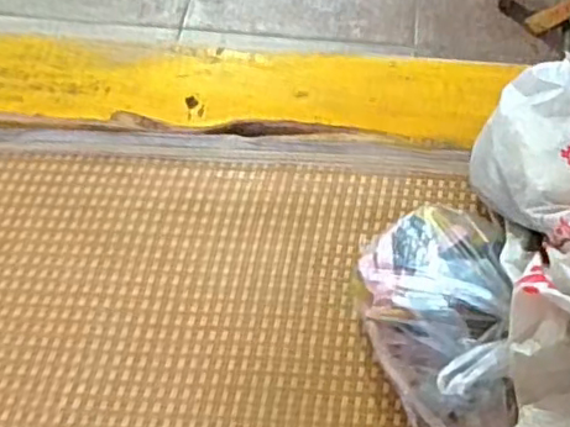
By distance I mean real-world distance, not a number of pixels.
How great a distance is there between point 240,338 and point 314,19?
50.59 inches

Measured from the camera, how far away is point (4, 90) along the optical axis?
2.910 feet

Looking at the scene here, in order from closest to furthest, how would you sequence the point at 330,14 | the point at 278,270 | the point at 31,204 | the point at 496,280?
1. the point at 496,280
2. the point at 278,270
3. the point at 31,204
4. the point at 330,14

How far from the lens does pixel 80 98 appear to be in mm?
875

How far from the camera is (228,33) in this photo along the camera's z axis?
1.810 meters

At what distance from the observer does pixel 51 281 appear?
2.582 feet

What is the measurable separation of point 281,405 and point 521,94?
1.276 ft

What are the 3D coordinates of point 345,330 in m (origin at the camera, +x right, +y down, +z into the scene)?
(0.060, 0.115, 0.716)

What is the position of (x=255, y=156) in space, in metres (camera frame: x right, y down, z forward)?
(-0.033, -0.065, 0.826)

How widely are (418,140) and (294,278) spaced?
0.215m

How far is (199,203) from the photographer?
812mm

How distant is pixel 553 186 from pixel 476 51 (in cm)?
124.0

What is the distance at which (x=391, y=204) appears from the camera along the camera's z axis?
0.780m

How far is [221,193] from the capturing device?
811 mm

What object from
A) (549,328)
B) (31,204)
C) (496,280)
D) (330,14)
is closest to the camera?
(549,328)

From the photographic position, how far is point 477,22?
6.082 feet

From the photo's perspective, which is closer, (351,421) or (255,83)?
(351,421)

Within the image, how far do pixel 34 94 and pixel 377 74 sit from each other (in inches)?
15.96

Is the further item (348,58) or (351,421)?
(348,58)

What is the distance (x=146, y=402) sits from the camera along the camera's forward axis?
2.319ft

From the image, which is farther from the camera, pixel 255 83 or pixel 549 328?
pixel 255 83

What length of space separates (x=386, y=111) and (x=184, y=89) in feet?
0.788

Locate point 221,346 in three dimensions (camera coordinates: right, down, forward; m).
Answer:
(-0.060, 0.130, 0.728)
